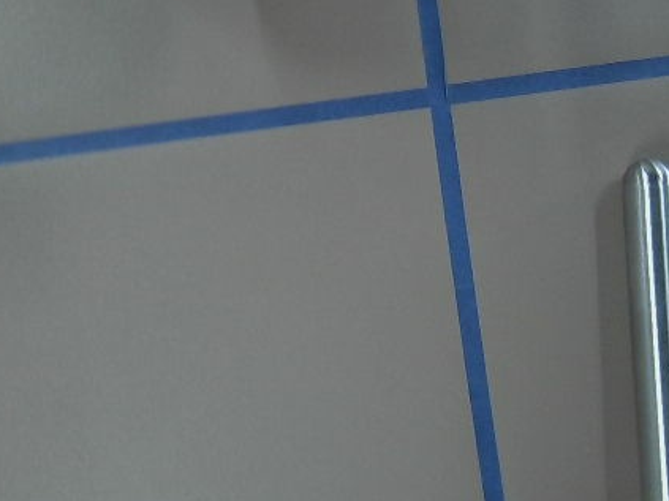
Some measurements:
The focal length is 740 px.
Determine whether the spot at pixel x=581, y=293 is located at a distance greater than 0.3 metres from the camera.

yes

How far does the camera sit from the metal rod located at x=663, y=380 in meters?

0.351 metres

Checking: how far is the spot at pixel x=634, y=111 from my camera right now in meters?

0.351 metres

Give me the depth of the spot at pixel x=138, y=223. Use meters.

0.365 metres

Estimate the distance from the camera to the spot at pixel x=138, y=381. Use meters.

0.368 metres

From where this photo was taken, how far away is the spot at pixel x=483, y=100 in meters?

0.355 metres

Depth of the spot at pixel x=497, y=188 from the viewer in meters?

0.355 metres

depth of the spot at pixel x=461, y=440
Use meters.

0.360 metres

